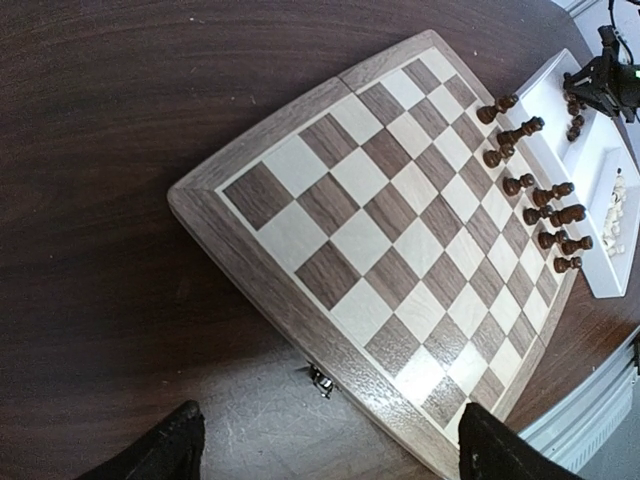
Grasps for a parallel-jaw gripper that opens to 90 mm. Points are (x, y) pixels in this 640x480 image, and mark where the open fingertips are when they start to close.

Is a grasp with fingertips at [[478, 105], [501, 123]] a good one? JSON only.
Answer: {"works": true}

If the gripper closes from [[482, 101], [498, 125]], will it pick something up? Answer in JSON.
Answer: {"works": true}

